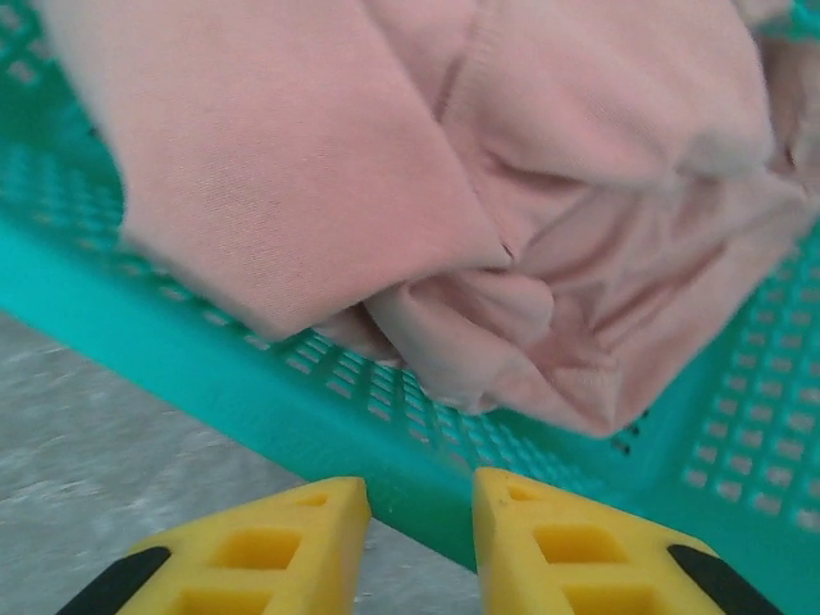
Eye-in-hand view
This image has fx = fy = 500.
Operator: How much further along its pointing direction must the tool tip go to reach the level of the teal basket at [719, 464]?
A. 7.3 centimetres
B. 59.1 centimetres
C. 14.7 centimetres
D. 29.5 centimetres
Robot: A.
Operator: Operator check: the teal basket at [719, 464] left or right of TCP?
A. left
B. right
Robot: B.
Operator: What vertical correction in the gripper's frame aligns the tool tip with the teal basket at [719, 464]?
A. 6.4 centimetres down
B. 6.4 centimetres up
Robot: A.
